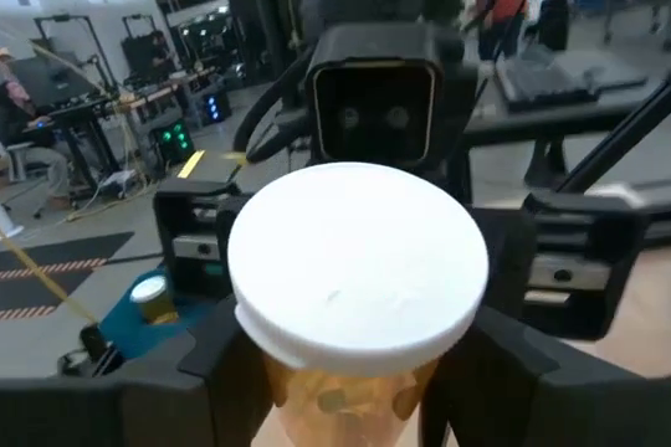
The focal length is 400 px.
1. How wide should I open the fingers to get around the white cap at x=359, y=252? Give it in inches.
Best guess: 1.7 inches.
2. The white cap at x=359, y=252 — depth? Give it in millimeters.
About 70 millimeters from the camera.
